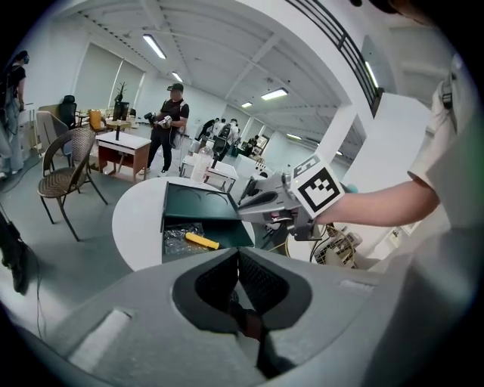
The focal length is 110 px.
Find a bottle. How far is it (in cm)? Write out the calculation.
Location: (206, 153)
Edge pixels: (196, 182), (210, 141)
Size in the image = sqrt((210 - 196)^2 + (182 - 141)^2) = 43 px
Actual size ≈ 18.2 cm
Distance = focal length * actual size / size in the image = 110 * 18.2 / 43 = 46.6 cm
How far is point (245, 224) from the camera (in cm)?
46.5
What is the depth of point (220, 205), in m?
0.39
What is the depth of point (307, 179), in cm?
14.4
